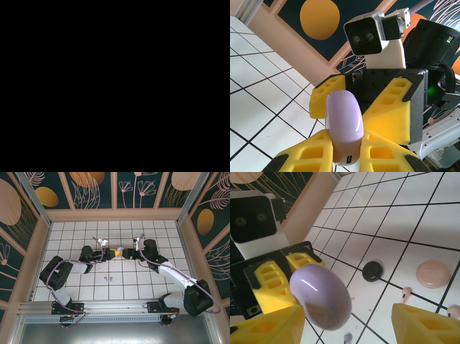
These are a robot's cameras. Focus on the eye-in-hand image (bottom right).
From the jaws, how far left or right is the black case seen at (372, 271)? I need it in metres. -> 0.059 metres to the right
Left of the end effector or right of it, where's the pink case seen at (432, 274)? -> right
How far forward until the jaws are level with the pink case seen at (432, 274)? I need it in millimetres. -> 130 millimetres
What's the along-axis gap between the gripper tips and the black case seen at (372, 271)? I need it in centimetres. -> 20.4 centimetres
